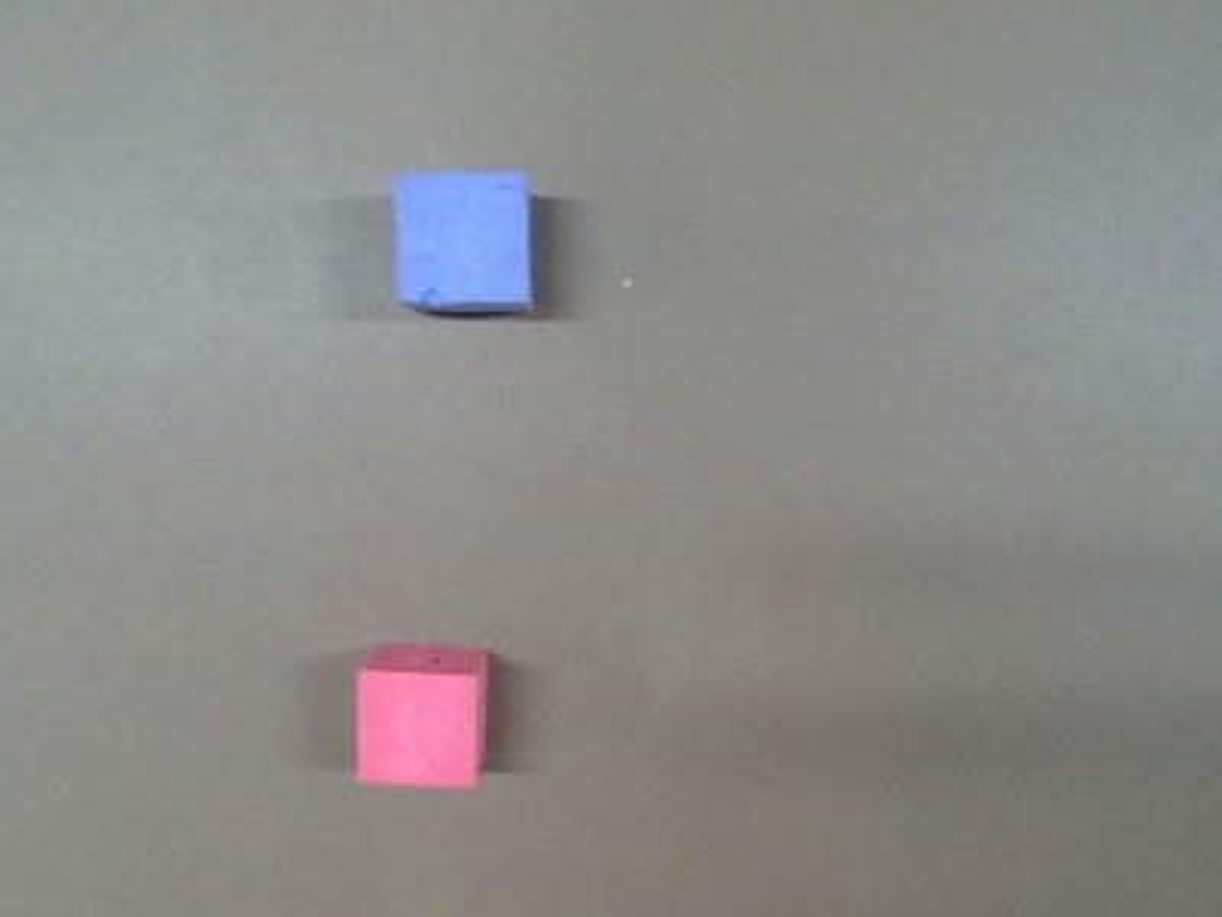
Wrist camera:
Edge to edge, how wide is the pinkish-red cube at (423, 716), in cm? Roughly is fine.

The pinkish-red cube at (423, 716): about 7 centimetres.

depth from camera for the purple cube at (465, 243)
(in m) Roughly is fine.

0.55 metres.

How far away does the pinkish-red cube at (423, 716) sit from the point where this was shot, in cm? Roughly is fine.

60 centimetres, roughly.

